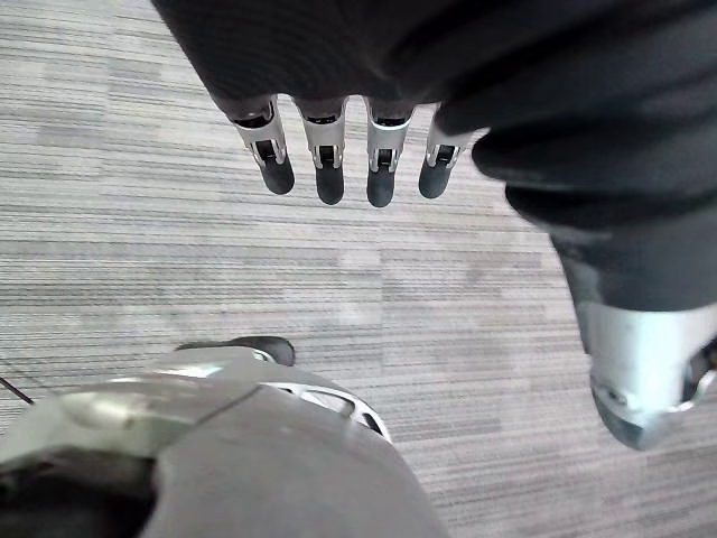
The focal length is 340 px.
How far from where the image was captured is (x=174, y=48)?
1.874 ft

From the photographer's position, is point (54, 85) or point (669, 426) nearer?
point (669, 426)

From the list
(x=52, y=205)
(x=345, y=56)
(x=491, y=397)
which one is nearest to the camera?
(x=345, y=56)

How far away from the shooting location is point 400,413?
1.997 ft

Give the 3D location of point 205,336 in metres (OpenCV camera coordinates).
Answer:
(-0.264, 0.092, 0.547)

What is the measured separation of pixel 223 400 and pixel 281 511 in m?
0.056

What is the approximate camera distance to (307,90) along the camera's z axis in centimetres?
8.2

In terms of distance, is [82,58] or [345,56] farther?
[82,58]

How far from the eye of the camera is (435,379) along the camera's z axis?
628 millimetres

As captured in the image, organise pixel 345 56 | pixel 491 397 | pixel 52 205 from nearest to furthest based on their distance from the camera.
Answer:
pixel 345 56 → pixel 52 205 → pixel 491 397

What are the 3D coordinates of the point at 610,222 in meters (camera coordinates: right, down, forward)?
(0.046, -0.011, 0.066)

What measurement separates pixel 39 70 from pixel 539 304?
95.5cm

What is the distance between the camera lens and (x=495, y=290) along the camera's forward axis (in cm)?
66.3

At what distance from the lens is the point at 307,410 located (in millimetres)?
144

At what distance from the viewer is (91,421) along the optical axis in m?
0.111

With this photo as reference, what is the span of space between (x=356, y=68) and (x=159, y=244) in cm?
57.6

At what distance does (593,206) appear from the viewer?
67mm

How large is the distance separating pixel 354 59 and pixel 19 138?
28.16 inches

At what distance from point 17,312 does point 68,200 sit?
0.179 m

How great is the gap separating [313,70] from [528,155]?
49mm

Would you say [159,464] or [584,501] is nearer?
[159,464]

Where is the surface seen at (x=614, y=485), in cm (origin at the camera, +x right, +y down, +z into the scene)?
(49.7, 42.2, 69.9)

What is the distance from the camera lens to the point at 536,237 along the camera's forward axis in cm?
69.3
